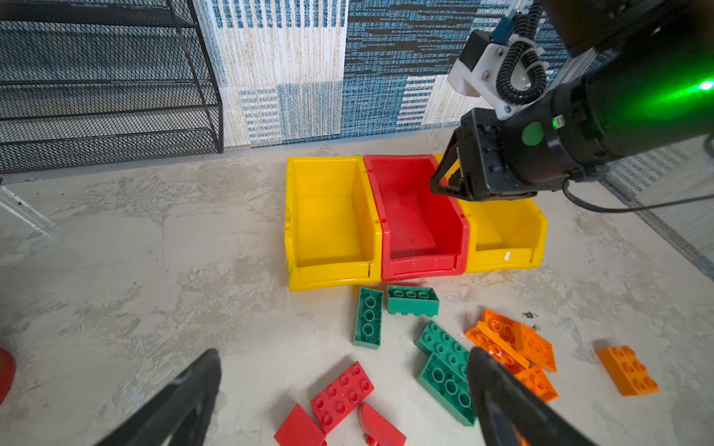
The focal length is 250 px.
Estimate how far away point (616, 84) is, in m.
0.136
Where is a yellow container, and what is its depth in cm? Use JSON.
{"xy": [333, 228], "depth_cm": 40.5}
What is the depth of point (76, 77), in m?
0.376
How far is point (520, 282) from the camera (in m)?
0.381
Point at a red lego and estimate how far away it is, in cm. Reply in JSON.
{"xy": [338, 400], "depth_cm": 26.2}
